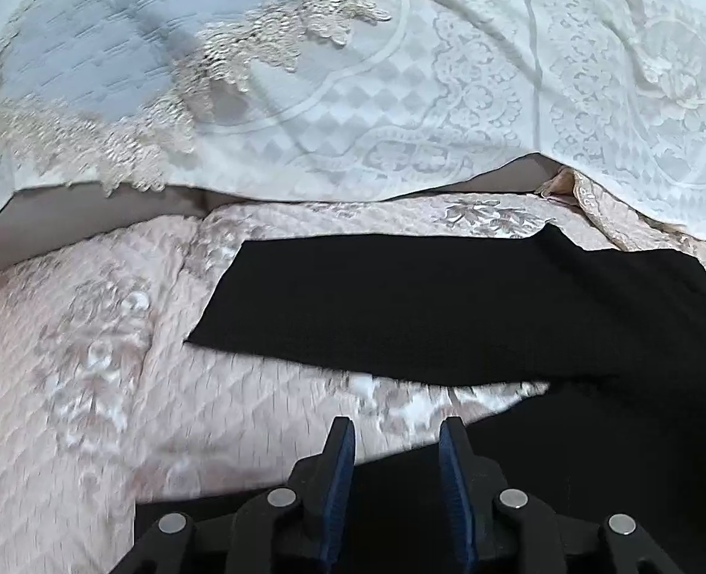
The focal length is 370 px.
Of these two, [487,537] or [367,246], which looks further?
[367,246]

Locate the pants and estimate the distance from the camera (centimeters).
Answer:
[461,304], 28.8 centimeters

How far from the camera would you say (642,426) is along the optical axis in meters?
0.182

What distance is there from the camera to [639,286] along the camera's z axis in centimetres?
28.9

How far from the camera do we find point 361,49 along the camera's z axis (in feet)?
1.311

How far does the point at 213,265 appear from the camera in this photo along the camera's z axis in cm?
38.3

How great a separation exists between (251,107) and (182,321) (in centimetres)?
27.9

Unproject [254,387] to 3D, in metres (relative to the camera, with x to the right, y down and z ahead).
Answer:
(-0.071, 0.070, 0.248)

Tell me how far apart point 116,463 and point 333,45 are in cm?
49.4

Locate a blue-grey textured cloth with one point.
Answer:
(150,34)

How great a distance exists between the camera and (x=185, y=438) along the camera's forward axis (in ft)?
0.715

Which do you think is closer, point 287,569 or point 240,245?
point 287,569

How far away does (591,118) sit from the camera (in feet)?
1.433

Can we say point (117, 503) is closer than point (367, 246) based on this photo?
Yes

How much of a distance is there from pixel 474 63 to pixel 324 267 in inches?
13.69

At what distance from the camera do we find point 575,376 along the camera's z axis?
22.2 centimetres

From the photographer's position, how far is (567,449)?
0.597 feet

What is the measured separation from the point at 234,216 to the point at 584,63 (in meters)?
0.568

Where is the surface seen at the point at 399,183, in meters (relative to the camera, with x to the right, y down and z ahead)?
(0.058, -0.137, 0.469)
